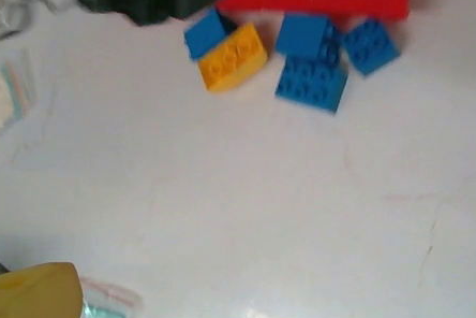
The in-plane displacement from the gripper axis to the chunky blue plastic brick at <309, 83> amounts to 0.020 m to the right and 0.038 m down.
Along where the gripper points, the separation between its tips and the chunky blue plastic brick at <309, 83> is 0.237 m.
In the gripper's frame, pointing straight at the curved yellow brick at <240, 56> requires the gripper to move down.
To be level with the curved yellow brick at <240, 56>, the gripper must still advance 0.277 m.
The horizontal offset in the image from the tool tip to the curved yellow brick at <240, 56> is 0.035 m to the left.
